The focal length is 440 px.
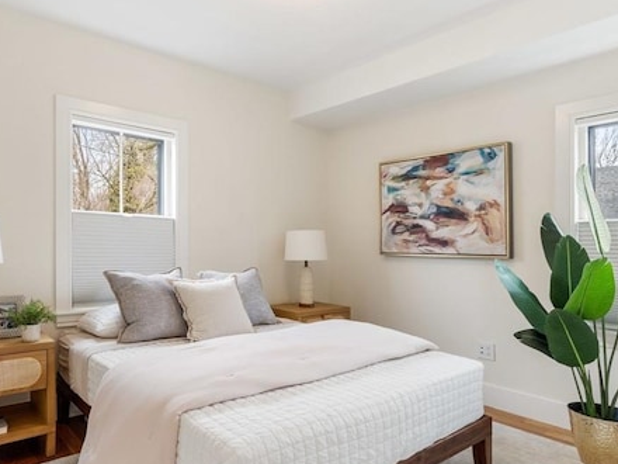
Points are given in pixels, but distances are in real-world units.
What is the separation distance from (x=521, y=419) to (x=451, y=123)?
221cm

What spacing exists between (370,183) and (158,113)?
1.99 meters

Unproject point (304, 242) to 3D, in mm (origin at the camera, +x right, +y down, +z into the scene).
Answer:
(-57, 95, 3930)

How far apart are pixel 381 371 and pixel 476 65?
6.87 ft

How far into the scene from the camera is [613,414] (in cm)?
263

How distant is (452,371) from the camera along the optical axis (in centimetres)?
217

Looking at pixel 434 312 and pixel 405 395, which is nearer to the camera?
pixel 405 395

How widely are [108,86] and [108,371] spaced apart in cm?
209

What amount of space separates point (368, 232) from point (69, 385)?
277cm

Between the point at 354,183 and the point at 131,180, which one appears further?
the point at 354,183

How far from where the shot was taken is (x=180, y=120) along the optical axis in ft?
11.4

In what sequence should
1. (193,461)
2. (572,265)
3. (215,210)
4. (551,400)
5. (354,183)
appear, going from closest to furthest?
1. (193,461)
2. (572,265)
3. (551,400)
4. (215,210)
5. (354,183)

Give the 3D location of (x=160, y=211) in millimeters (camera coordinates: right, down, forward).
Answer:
(-1197, -163, 3454)

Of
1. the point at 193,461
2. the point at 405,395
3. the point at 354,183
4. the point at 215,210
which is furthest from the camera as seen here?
the point at 354,183

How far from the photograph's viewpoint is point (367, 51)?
11.2ft

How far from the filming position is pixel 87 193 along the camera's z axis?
120 inches

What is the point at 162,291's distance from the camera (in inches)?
105

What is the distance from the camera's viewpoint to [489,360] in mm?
3421

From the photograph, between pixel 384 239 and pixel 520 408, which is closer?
pixel 520 408

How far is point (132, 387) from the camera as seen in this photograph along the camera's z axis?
1.74 metres

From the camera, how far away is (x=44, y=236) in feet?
8.93

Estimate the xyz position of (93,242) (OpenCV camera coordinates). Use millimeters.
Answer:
(-1530, 74, 2985)

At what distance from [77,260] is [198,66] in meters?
1.83
